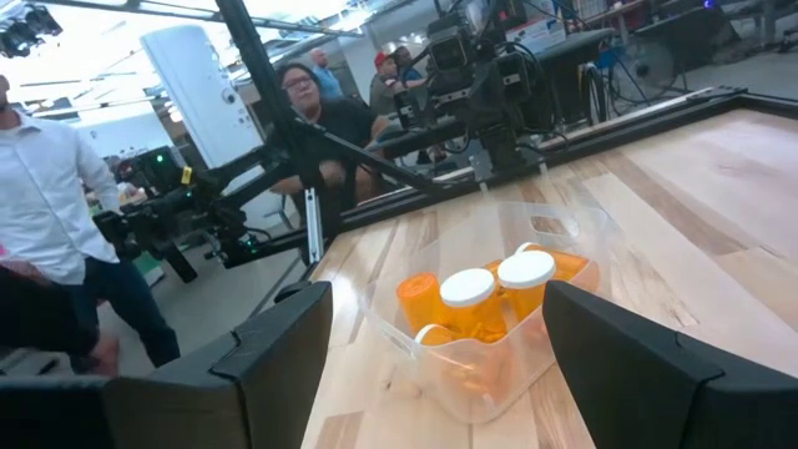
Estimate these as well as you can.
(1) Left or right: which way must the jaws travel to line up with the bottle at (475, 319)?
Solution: right
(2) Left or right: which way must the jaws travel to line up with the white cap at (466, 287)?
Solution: right
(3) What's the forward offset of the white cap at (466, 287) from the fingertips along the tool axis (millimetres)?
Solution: about 186 mm
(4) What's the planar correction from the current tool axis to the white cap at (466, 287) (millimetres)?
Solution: right: 40 mm; down: 99 mm
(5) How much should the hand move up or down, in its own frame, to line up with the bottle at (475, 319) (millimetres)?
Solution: down: 120 mm
